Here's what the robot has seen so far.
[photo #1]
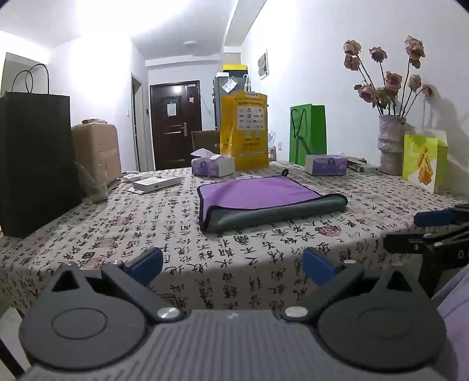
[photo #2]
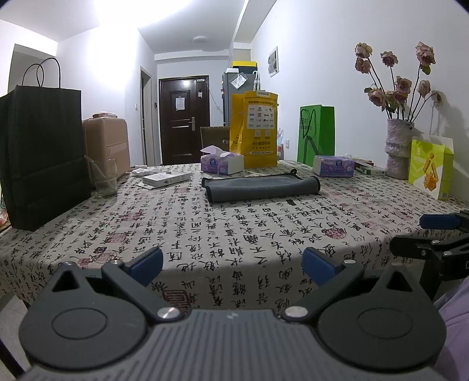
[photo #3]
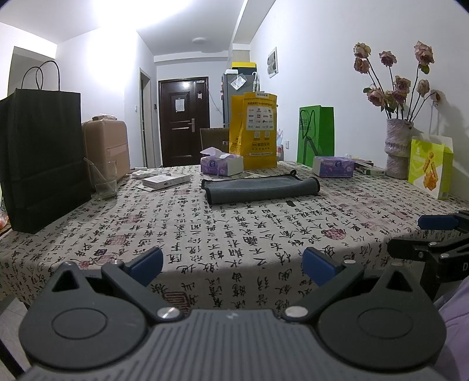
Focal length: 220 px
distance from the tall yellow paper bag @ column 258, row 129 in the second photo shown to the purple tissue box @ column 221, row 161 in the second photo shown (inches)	7.9
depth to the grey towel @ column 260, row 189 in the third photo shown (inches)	20.1
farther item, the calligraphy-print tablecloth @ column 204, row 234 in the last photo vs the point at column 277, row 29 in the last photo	point at column 277, row 29 in the last photo
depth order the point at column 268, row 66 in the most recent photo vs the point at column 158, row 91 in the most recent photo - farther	point at column 158, row 91 in the most recent photo
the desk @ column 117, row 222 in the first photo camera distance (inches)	15.5
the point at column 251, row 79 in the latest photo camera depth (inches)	122.8
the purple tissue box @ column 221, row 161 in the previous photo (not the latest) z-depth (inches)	29.5
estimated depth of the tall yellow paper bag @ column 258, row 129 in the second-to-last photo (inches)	31.7
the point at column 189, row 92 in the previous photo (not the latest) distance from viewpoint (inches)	179.6
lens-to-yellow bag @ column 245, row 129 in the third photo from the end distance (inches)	31.3
